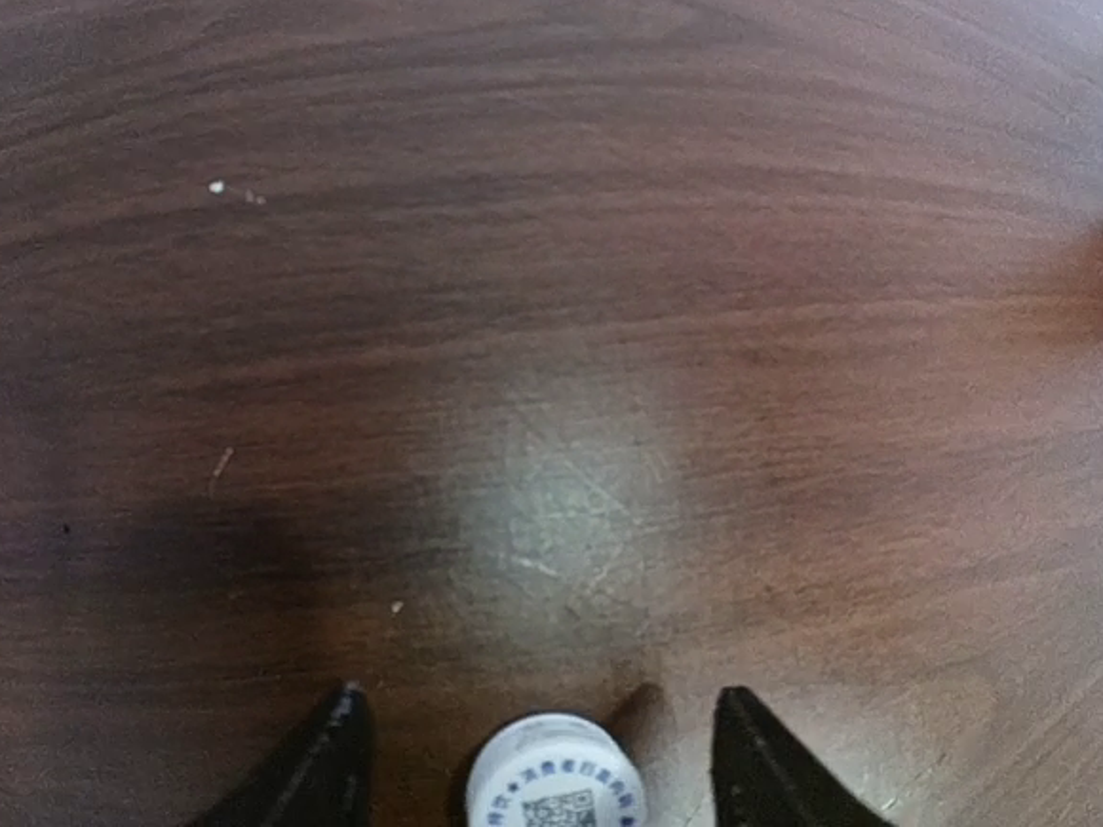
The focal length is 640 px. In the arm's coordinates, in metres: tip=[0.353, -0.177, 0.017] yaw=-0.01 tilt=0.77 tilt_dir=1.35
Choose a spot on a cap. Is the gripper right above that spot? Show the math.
Cap: pixel (558, 786)
Spot straight below the gripper: (534, 714)
Error right in the image ~ 0.003 m
Error up in the image ~ -0.011 m
Image right, in the arm's axes = (cos(yaw), sin(yaw)) = (cos(-0.01), sin(-0.01)) = (1.000, -0.010)
Image up, in the arm's axes = (-sin(yaw), cos(yaw)) = (0.010, 1.000)
Move = error right * image right + error up * image up = 0.003 * (1.000, -0.010) + (-0.011) * (0.010, 1.000) = (0.003, -0.011) m
Goal = tip + move = (0.353, -0.177) + (0.003, -0.011) = (0.356, -0.188) m
Distance to move = sqrt(0.003**2 + (-0.011)**2) = 0.011 m
Lined up (within 0.02 m)? 0.011 < 0.02, so yes
